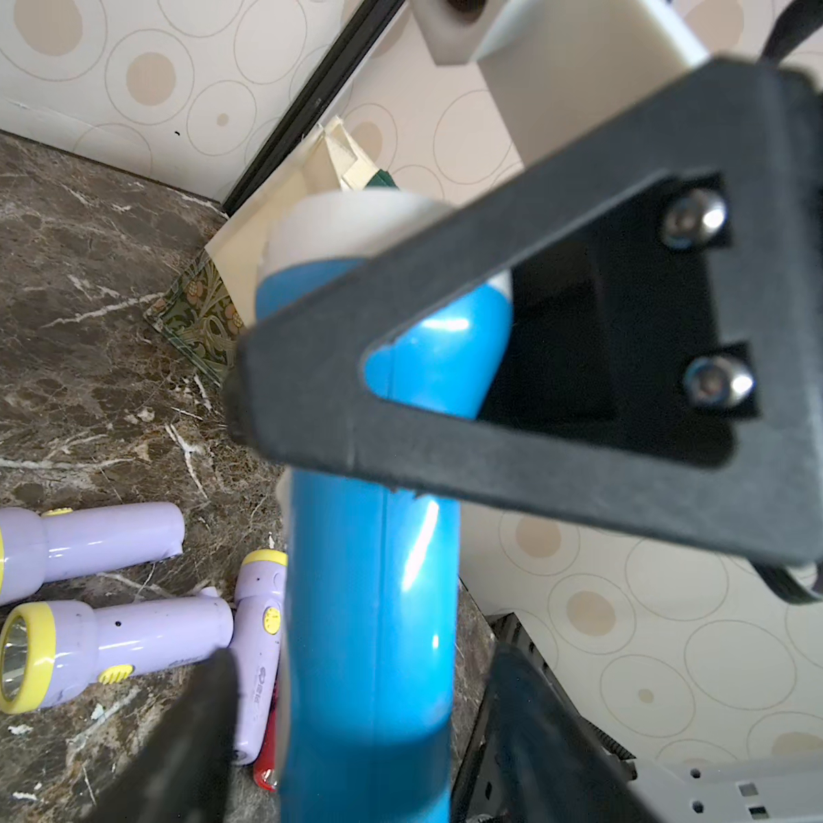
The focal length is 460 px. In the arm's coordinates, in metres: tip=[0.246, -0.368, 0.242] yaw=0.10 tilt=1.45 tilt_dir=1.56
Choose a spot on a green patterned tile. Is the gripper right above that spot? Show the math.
Green patterned tile: pixel (200, 313)
Going straight down, the gripper lands at: (362, 671)
Gap right in the image: about -0.045 m
Gap up in the image: about 0.365 m
Image right, in the arm's axes = (cos(yaw), sin(yaw)) = (cos(0.10), sin(0.10)) = (0.995, 0.100)
Image up, in the arm's axes = (-sin(yaw), cos(yaw)) = (-0.100, 0.995)
Move = gap right * image right + gap up * image up = -0.045 * (0.995, 0.100) + 0.365 * (-0.100, 0.995) = (-0.081, 0.359) m
New position = tip + move = (0.246, -0.368) + (-0.081, 0.359) = (0.165, -0.009) m
Distance to move = sqrt((-0.081)^2 + 0.359^2) = 0.368 m
Lined up (within 0.02 m)? 0.368 >= 0.02, so no
